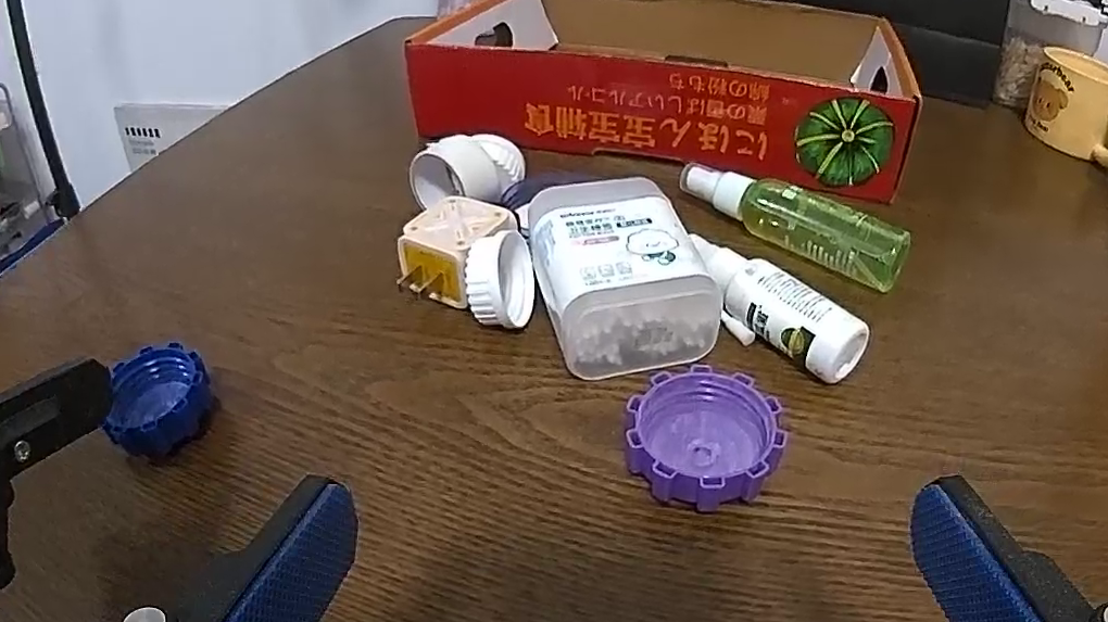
Depth reading at the purple cap? Reply in plain English.
The purple cap sits 22.6 cm from the camera.
Which has more distance from the camera: the white bottle seen at (768, 300) or the red box? Reply in plain English.
Of the two, the red box and the white bottle seen at (768, 300), the farther is the red box.
Tell me the width of the purple cap in the real world. Reply in plain English.
In reality, the purple cap is 5.2 cm wide.
